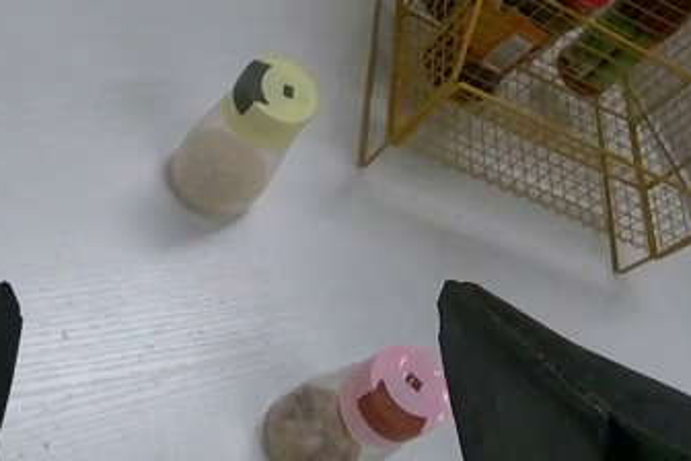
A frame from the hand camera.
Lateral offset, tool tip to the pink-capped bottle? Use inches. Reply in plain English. Lining my fingers up with the pink-capped bottle takes a sideways move of 1.9 in to the right.
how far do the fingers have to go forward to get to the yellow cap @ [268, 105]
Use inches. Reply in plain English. Only counting the approach direction, the yellow cap @ [268, 105] is forward of the fingertip plane by 9.6 in.
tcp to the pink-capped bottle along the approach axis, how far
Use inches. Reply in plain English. The along-axis distance from the fingertips to the pink-capped bottle works out to 3.9 in.
